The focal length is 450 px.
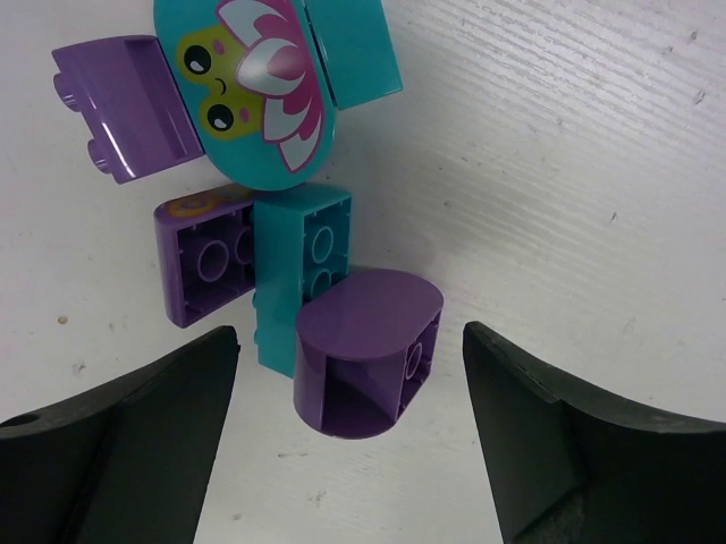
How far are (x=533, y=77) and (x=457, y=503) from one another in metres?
0.203

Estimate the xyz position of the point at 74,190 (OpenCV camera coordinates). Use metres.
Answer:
(-0.118, -0.034, 0.180)

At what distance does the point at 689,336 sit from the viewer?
177mm

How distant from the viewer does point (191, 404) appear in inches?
4.37

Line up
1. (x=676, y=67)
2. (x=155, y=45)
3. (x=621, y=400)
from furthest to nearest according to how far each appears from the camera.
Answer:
(x=676, y=67), (x=155, y=45), (x=621, y=400)

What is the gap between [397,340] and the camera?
135mm

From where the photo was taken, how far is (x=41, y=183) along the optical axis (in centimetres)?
18.0

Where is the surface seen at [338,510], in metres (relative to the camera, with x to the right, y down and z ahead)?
(-0.015, 0.129, 0.244)

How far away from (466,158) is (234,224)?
3.25 inches

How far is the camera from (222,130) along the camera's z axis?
12.2cm

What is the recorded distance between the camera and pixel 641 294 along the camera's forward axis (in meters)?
0.172

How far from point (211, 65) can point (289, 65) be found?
20mm

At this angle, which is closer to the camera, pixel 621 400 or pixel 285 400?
pixel 621 400

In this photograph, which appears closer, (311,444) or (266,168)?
(266,168)

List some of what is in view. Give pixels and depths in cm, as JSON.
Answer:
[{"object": "teal brick", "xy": [298, 266], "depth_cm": 14.2}, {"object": "rounded purple brick", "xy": [365, 350], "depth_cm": 12.9}]

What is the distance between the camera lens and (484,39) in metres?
0.141

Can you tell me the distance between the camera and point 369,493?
0.773 feet

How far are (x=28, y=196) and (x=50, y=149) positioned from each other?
25 mm
